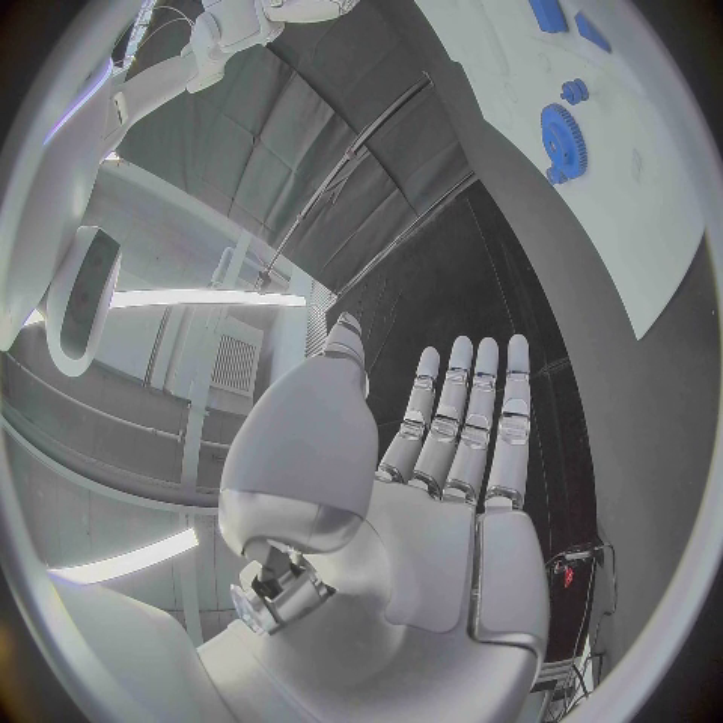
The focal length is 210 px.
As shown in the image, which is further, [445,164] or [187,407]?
[187,407]

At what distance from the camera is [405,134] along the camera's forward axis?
735 mm

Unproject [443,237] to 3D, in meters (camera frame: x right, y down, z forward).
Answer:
(0.372, -0.473, 0.857)

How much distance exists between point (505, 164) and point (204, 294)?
1647 mm

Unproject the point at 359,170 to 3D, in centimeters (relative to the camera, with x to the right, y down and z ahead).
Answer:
(-2.8, -80.0, 89.4)

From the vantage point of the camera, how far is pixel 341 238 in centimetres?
120.0

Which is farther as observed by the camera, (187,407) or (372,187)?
(187,407)

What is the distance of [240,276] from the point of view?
7.532 feet

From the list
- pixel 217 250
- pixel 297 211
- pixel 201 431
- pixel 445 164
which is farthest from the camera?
pixel 217 250

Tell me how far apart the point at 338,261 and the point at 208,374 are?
54.97 inches

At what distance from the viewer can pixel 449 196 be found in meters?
0.906

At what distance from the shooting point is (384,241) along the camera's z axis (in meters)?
1.196

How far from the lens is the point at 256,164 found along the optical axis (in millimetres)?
805

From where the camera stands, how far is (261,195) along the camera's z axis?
3.094 feet

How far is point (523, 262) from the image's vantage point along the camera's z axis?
0.623 metres

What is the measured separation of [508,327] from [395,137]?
85.8 cm

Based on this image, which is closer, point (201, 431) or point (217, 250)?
point (201, 431)

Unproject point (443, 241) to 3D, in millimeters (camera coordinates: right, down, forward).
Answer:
(368, -452, 853)

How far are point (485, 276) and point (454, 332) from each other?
0.757ft

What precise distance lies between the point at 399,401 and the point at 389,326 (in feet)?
0.967

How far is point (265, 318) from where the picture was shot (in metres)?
2.268

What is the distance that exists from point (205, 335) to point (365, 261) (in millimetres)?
1621

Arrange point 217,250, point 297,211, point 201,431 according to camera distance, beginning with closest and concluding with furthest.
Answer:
point 297,211 < point 201,431 < point 217,250
